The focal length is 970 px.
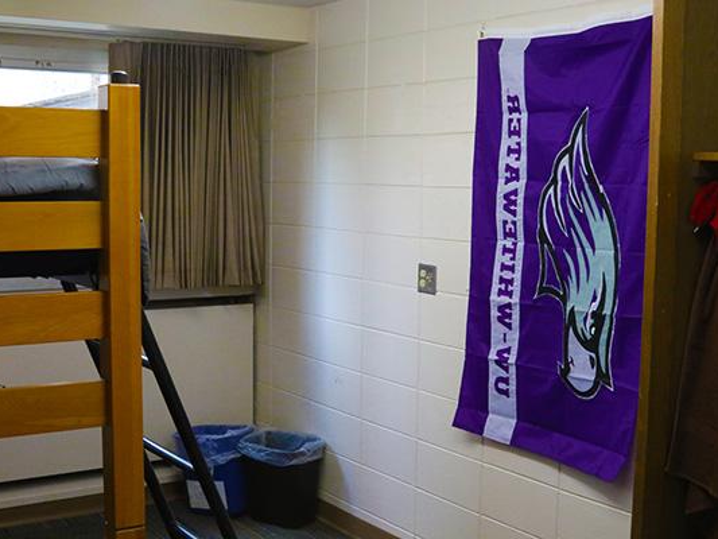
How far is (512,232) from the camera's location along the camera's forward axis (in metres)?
3.36

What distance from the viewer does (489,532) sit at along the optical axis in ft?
11.7

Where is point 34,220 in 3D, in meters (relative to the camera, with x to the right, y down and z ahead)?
(-0.68, -0.10, 2.05)

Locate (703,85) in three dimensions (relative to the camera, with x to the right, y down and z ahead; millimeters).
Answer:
(846, -451, 2354)

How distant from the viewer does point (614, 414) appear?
301 centimetres

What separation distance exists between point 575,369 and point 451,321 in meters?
0.66

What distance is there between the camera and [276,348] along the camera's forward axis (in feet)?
15.9

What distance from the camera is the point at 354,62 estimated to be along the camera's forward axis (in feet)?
13.8

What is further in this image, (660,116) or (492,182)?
(492,182)

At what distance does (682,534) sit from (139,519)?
1386mm

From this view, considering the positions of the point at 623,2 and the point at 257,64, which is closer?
the point at 623,2

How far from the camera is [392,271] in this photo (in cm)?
401

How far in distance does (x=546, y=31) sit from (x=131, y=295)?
175 centimetres

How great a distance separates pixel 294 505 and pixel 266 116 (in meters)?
1.90

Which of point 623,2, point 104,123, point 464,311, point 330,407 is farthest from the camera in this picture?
point 330,407

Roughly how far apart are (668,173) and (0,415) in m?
1.62

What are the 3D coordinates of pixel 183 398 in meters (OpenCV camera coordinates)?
(-0.86, 0.63, 4.76)

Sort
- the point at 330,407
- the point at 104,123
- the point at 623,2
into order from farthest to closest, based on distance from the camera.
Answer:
the point at 330,407
the point at 623,2
the point at 104,123

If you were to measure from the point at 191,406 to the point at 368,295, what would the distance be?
1.21m

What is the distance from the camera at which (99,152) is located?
210 centimetres

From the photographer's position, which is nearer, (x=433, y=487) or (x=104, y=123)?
(x=104, y=123)

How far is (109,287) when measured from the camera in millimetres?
2120

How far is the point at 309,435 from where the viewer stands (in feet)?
15.0
